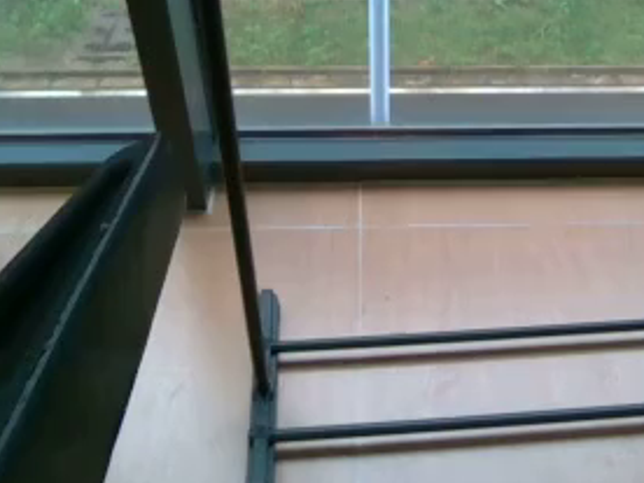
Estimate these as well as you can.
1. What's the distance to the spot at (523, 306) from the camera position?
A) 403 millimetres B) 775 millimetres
B
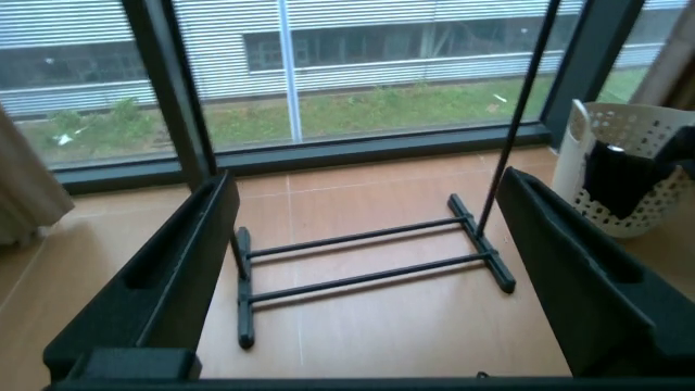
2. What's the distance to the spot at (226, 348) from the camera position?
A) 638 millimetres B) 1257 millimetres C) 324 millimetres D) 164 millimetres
A
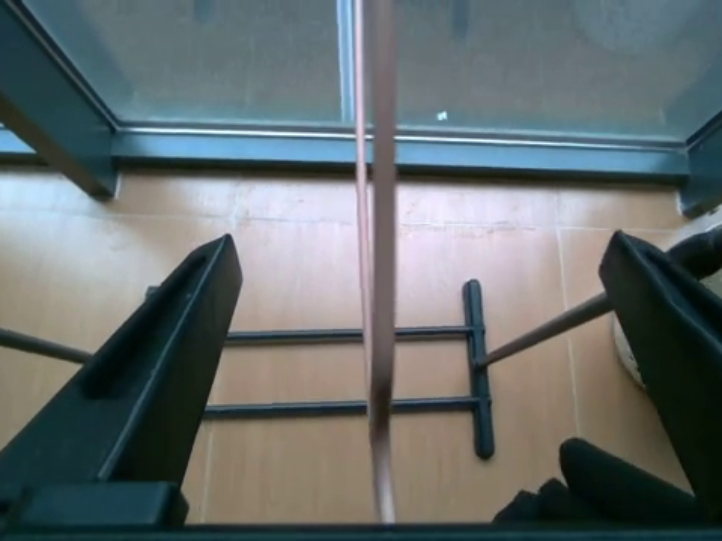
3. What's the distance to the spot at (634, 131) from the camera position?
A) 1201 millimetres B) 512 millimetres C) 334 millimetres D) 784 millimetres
A
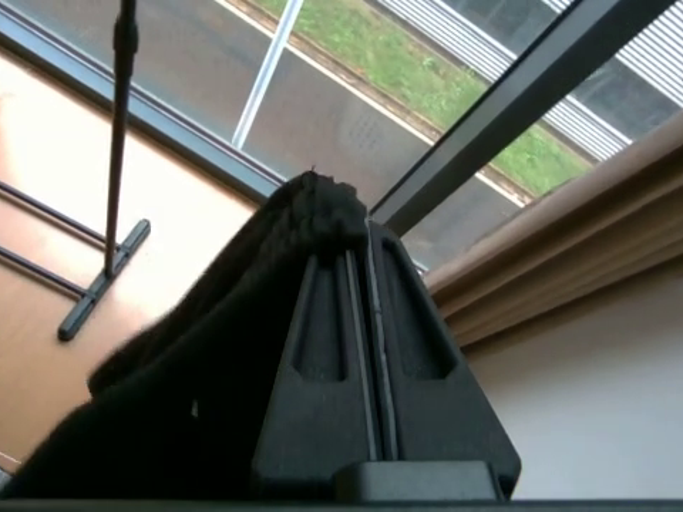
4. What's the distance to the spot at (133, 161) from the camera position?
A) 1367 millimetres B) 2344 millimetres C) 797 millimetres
A
